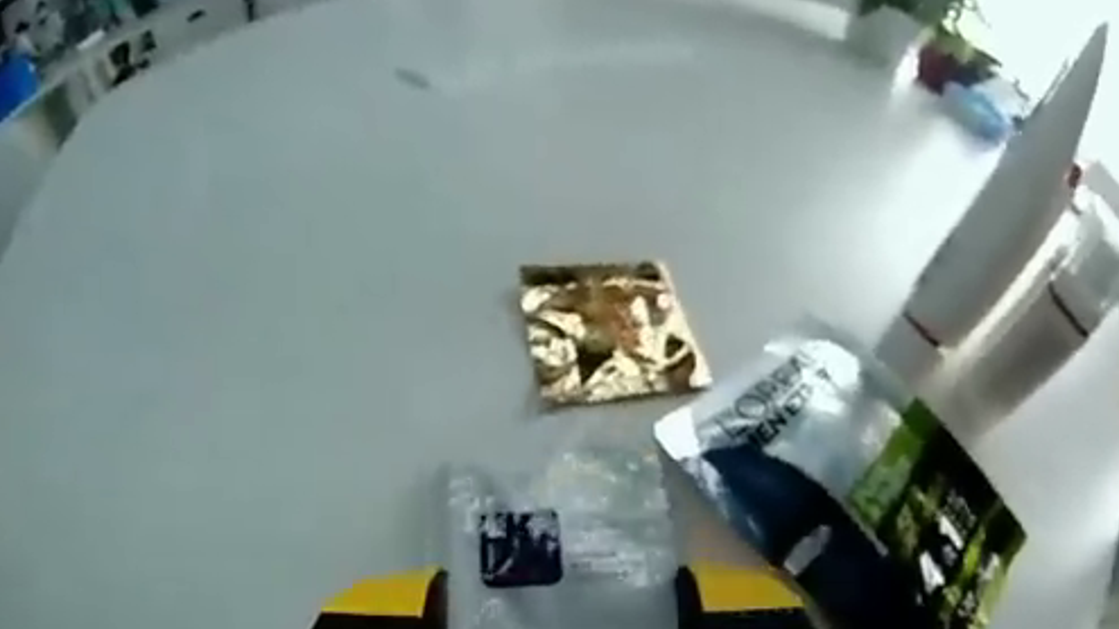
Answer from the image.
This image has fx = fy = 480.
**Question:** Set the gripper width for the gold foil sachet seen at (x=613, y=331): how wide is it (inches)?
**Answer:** ~2.5 in

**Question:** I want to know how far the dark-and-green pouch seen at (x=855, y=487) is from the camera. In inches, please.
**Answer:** ~5.6 in

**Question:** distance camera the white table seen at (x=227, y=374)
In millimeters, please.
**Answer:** ~162 mm

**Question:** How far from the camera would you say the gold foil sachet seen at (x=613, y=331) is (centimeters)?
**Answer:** ~18.0 cm

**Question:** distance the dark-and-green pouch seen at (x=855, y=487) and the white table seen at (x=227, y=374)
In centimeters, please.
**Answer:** ~24.3 cm

